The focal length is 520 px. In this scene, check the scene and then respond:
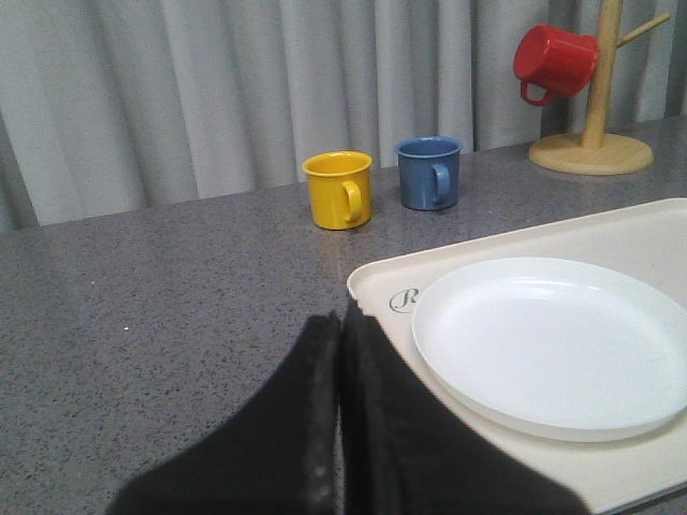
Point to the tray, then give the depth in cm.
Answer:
(376, 281), 47.2 cm

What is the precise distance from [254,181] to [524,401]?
0.495m

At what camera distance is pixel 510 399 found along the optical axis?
0.327 metres

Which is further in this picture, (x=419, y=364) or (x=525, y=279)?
(x=525, y=279)

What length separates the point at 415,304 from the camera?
0.435 m

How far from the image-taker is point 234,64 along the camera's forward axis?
2.173 feet

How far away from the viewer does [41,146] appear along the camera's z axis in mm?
627

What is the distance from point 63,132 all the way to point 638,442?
2.100 feet

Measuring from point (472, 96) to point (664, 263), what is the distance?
0.405 metres

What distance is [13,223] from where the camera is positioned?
67.0cm

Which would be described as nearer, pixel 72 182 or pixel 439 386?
pixel 439 386

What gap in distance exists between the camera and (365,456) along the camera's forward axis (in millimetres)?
78

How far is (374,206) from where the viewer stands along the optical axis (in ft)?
2.090

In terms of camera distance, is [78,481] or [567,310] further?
[567,310]

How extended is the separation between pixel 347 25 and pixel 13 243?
49.1 centimetres

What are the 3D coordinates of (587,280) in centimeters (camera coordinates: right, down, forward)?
(19.3, 3.7, 42.1)

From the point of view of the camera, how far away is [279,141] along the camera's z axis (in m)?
0.721

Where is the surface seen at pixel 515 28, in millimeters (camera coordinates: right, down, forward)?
(240, -288, 744)
